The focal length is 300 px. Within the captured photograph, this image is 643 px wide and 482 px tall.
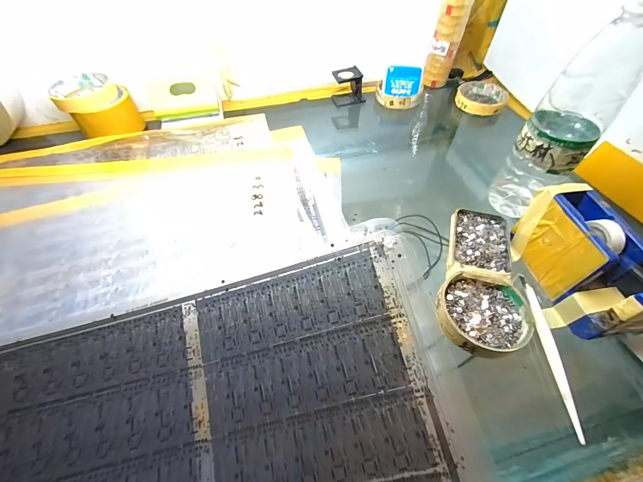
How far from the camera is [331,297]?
24.0 cm

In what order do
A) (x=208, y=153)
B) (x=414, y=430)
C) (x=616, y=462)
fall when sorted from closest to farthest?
(x=414, y=430)
(x=616, y=462)
(x=208, y=153)

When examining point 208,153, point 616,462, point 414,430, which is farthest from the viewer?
point 208,153

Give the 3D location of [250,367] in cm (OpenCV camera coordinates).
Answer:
(-5.7, 10.1, 24.0)

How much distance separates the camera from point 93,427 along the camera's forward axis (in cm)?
23.7

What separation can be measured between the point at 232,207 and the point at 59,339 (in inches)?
8.12

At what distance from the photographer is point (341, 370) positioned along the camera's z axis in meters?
0.226

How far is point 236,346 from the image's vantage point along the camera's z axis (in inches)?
9.66

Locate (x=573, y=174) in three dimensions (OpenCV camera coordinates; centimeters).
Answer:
(35.9, -9.5, 41.6)

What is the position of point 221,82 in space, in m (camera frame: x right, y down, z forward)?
(-0.177, -0.280, 0.528)

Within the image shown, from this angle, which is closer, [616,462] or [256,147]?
[616,462]

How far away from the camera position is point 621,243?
0.827 ft

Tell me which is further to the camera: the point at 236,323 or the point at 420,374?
the point at 236,323

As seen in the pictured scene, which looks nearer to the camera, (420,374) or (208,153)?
(420,374)

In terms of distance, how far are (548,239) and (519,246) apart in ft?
0.136

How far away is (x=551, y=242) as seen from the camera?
0.953 ft

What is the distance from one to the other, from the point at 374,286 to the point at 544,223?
0.201 m

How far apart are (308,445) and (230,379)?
0.252ft

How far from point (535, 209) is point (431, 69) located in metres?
0.395

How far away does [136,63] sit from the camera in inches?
18.82

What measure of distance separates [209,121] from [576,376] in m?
0.673

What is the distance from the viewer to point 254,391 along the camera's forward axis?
0.768 feet

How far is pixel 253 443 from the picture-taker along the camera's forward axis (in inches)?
8.82
